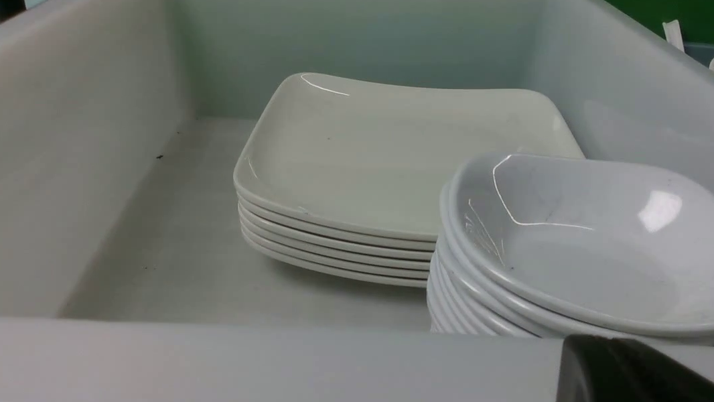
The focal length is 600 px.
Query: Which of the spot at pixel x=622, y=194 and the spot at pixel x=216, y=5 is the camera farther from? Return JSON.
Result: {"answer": "spot at pixel x=216, y=5"}
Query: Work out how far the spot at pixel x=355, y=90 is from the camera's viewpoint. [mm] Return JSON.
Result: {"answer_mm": 529}
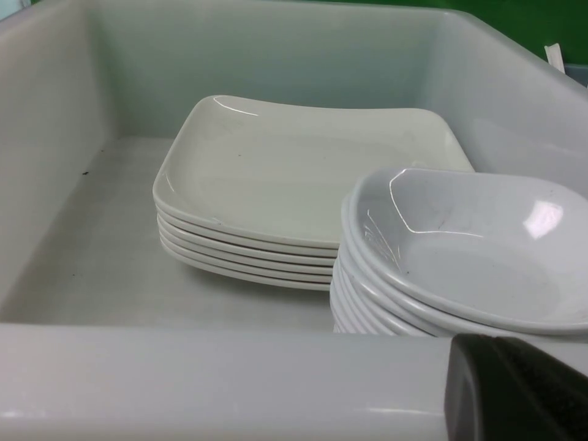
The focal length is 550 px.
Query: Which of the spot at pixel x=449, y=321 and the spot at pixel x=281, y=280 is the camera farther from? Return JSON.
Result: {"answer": "spot at pixel x=281, y=280"}
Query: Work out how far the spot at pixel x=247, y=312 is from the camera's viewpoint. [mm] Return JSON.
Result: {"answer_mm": 364}
